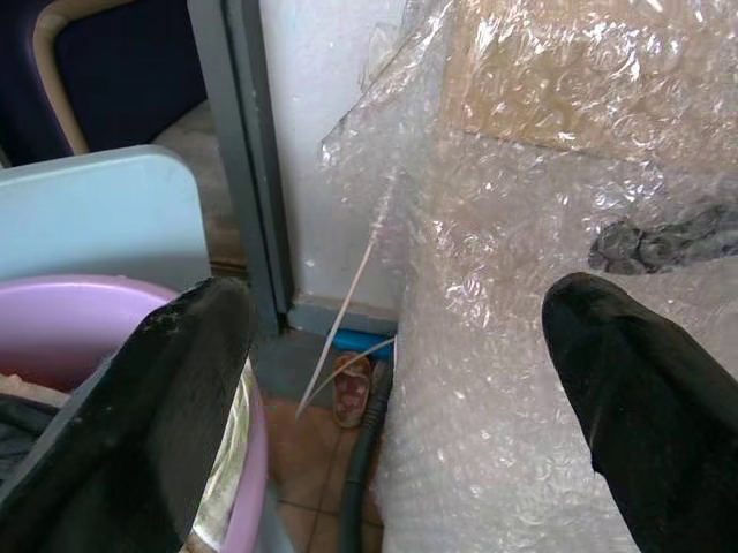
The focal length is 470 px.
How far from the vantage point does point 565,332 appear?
0.091 m

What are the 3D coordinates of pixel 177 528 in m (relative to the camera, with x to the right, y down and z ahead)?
(-0.029, 0.037, 0.068)

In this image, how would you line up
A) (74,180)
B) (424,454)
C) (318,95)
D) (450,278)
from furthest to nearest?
(318,95), (74,180), (424,454), (450,278)

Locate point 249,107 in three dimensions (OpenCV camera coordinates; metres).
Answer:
(-0.184, -0.253, 0.689)

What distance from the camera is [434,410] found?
0.659ft

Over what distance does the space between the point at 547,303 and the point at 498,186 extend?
4.4 centimetres

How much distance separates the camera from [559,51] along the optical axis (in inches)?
4.30

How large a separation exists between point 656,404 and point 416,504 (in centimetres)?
21.2

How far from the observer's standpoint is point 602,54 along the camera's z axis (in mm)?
107

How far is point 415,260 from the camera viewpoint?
17.4 centimetres

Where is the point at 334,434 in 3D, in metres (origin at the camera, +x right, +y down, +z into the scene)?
(-0.070, 0.292, 0.857)

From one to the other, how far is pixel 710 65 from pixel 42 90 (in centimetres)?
125.8

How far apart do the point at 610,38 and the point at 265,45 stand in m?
0.654

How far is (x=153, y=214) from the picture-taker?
0.388 m

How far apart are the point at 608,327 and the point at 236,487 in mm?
209

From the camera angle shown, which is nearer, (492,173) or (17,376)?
(492,173)

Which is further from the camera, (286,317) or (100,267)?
(286,317)

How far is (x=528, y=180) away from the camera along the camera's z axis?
12.6cm

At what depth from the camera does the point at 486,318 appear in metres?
0.157

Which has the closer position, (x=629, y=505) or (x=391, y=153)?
(x=629, y=505)

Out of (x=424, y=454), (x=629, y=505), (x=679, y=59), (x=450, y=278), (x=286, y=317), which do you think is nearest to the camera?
(x=629, y=505)

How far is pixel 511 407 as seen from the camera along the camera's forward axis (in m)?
0.170

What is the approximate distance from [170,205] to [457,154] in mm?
324
